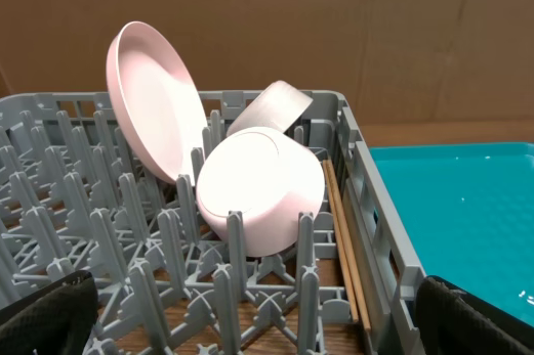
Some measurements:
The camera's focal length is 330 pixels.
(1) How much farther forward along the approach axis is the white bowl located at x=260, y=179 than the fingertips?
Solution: 0.164 m
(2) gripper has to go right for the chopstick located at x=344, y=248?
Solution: yep
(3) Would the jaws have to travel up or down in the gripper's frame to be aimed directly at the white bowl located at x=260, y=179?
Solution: down
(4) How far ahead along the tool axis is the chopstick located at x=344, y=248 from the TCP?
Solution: 0.171 m
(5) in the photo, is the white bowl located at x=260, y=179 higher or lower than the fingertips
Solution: higher
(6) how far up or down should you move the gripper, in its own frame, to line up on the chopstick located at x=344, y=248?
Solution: 0.124 m down
